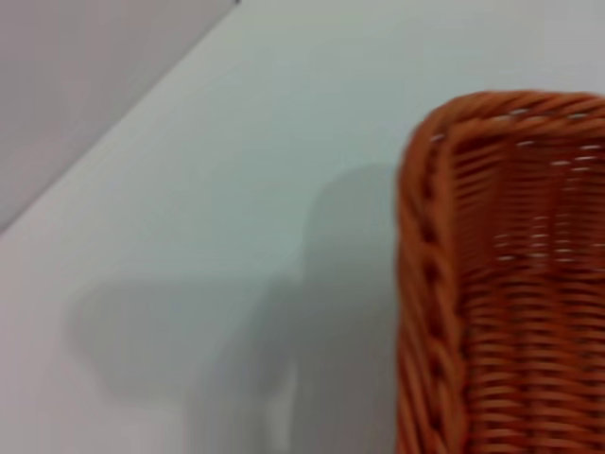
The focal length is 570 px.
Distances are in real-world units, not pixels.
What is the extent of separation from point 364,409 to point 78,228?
0.168 metres

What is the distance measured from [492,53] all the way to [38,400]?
1.021 feet

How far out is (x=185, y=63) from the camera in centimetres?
34.3

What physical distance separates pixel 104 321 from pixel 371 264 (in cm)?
13.1

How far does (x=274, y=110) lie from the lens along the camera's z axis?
0.333 meters

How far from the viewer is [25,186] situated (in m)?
0.292

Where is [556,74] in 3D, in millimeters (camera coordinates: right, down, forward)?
(153, -91, 342)

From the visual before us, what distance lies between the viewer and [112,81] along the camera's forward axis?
0.991 feet

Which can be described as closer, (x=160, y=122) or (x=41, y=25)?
(x=41, y=25)

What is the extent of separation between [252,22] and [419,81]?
10.9 cm

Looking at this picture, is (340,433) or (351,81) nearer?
(340,433)

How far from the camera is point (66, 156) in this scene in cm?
30.4

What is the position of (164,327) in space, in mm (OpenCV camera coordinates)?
(-62, 46, 272)

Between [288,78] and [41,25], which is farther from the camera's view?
[288,78]

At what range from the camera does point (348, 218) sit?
300mm

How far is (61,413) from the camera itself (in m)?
0.256

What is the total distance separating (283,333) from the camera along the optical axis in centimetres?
27.5

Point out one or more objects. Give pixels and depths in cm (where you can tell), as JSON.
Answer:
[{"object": "white tabletop", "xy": [237, 189], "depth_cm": 30.9}, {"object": "basket", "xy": [510, 285]}]
